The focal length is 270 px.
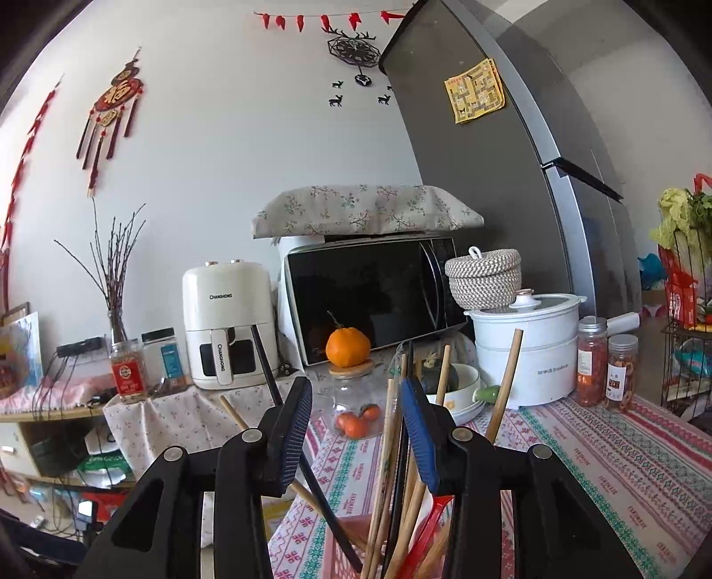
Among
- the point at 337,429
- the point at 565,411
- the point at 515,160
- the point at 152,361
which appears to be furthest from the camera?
the point at 515,160

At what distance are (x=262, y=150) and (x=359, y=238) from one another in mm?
590

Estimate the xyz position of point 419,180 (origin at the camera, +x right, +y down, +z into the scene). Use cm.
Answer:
(25.5, -54.8, 102.1)

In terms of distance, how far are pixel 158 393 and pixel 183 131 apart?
92.8cm

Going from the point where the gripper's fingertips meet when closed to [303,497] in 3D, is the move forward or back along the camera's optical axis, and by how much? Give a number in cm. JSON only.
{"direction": "forward", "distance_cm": 2.3}

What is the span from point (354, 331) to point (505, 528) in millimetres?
388

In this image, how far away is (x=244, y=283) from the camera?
58.0cm

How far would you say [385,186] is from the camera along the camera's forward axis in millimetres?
612

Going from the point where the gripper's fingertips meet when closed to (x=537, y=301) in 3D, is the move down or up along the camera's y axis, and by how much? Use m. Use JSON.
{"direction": "up", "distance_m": 0.058}

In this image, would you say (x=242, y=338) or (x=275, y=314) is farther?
(x=275, y=314)

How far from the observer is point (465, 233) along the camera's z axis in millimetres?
829

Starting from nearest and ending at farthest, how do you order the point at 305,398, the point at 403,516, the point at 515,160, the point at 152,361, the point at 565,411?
the point at 305,398 < the point at 403,516 < the point at 565,411 < the point at 152,361 < the point at 515,160

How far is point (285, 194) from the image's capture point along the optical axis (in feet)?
1.72

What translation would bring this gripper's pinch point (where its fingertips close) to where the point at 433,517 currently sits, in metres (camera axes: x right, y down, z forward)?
(0.045, 0.089, 0.001)

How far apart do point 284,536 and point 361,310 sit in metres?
0.47

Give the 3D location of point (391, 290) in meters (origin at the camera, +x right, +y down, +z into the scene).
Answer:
(0.078, -0.053, 0.638)

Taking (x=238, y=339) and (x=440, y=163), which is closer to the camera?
(x=238, y=339)

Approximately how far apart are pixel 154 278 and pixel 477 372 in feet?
3.04

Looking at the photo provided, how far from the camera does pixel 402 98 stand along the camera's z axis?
3.115 ft

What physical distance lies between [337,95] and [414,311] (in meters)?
1.02

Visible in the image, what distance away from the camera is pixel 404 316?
2.143 feet

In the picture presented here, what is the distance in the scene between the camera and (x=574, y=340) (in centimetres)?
35.8

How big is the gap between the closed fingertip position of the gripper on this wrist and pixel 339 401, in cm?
35.0

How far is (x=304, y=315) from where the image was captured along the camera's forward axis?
21.98 inches

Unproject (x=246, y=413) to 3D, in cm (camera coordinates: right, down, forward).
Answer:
(-24.8, 22.4, 54.8)

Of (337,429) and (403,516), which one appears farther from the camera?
(337,429)

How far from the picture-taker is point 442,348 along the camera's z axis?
2.376 feet
